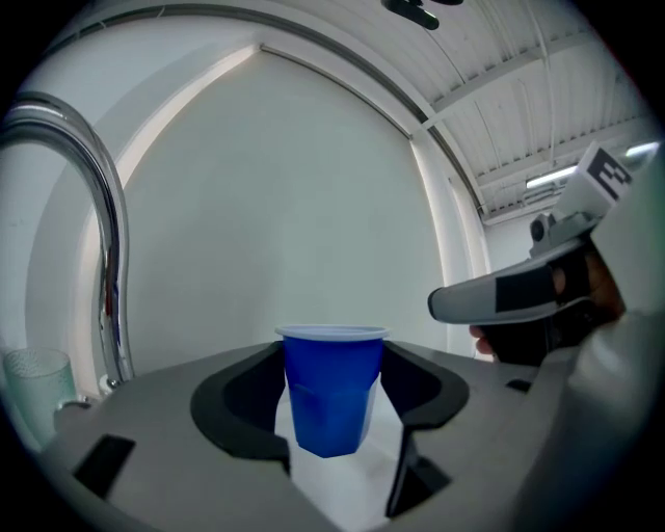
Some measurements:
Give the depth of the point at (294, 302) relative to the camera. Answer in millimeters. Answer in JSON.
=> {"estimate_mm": 356}
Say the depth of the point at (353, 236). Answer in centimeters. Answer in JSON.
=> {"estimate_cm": 50.9}
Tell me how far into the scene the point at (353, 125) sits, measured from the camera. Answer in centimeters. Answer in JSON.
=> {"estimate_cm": 70.5}
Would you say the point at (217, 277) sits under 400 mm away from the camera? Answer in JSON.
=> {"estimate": true}
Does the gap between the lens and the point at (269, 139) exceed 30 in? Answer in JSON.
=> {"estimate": false}
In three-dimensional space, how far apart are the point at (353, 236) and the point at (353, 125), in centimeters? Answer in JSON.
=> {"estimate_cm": 72.7}
